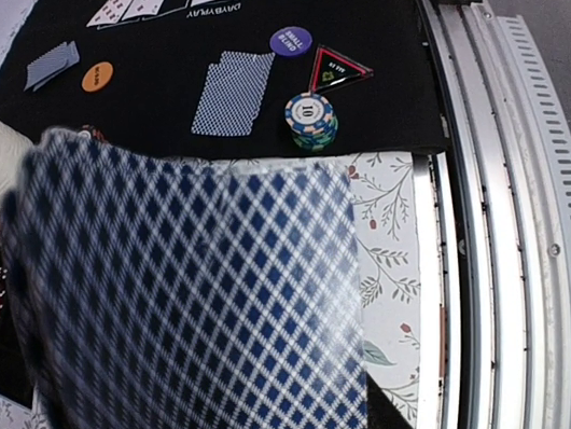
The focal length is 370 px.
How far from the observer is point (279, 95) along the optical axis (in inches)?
13.70

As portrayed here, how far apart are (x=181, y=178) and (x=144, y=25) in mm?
489

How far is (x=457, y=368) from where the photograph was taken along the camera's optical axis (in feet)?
0.857

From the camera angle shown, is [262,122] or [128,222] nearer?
[128,222]

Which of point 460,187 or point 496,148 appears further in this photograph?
point 460,187

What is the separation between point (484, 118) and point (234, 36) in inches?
11.32

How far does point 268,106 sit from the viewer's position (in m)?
0.346

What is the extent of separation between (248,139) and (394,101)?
142 millimetres

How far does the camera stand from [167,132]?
1.164 feet

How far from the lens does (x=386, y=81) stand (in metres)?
0.330

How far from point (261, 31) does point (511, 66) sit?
0.930 feet

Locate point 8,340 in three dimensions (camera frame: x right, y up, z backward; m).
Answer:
(-0.288, -0.138, -0.294)

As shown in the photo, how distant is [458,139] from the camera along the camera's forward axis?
308mm

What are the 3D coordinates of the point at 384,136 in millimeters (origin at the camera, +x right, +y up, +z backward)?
(88, 68, -313)

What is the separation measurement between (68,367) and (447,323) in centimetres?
29.5

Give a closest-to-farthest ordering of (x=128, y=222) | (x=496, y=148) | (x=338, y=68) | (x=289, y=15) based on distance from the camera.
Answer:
(x=128, y=222)
(x=496, y=148)
(x=338, y=68)
(x=289, y=15)

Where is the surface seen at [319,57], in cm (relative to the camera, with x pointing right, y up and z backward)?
(3.7, 16.1, -35.5)

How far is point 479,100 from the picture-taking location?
1.031 ft

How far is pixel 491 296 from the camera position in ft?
0.861

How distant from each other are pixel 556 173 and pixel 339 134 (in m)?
0.211

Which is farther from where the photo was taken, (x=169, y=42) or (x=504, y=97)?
(x=169, y=42)

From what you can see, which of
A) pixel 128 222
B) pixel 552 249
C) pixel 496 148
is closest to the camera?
pixel 128 222

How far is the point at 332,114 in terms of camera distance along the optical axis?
0.997ft
